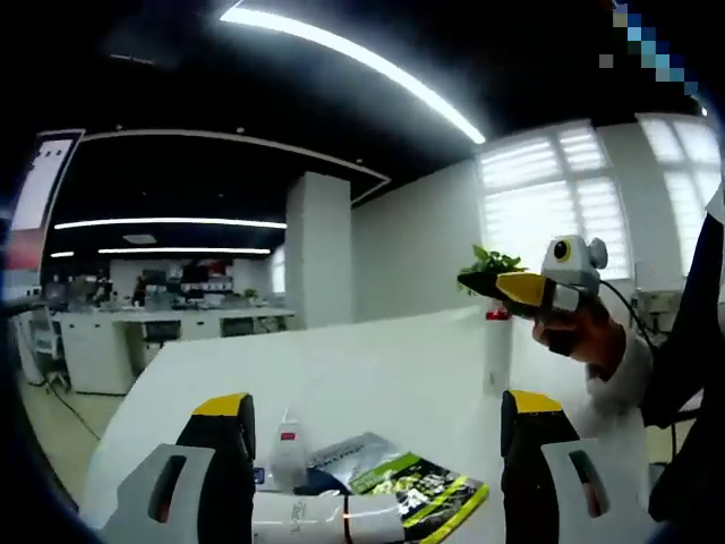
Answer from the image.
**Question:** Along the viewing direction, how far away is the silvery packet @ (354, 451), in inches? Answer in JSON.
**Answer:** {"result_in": 8.3}

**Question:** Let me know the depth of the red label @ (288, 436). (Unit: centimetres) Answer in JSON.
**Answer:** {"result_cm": 19.7}

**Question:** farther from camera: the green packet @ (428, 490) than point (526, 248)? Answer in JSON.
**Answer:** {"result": false}

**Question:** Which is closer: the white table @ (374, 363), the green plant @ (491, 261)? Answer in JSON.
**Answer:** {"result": "white table"}

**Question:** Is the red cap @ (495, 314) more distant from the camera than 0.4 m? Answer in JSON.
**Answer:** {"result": false}

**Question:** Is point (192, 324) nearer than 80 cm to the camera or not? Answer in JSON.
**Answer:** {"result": false}

